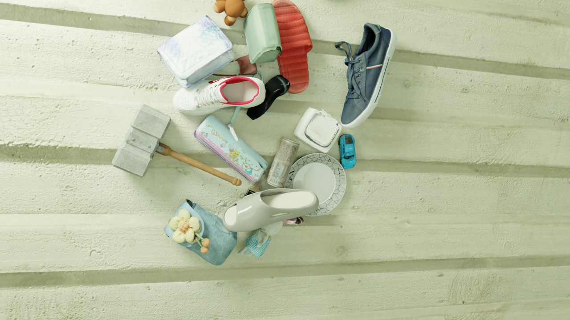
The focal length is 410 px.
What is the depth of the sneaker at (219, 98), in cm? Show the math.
Opposite edges: (173, 103), (265, 87)
Real size across the view ≈ 23.0 cm
Size in pixels = √((265 − 173)² + (103 − 87)²) = 93 px
Distance from the camera = focal length × real size / size in pixels = 410 × 23.0 / 93 = 101.4 cm
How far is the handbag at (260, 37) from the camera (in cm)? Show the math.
Opposite edges: (256, 4), (268, 62)
Real size across the view ≈ 14.8 cm
Size in pixels = √((268 − 256)² + (62 − 4)²) = 59 px
Distance from the camera = focal length × real size / size in pixels = 410 × 14.8 / 59 = 102.8 cm
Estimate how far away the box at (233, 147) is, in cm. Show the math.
Opposite edges: (200, 123), (263, 173)
Real size across the view ≈ 21.4 cm
Size in pixels = √((263 − 200)² + (173 − 123)²) = 80 px
Distance from the camera = focal length × real size / size in pixels = 410 × 21.4 / 80 = 109.7 cm
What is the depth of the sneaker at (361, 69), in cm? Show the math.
Opposite edges: (375, 24), (343, 127)
Real size across the view ≈ 29.3 cm
Size in pixels = √((375 − 343)² + (127 − 24)²) = 108 px
Distance from the camera = focal length × real size / size in pixels = 410 × 29.3 / 108 = 111.2 cm
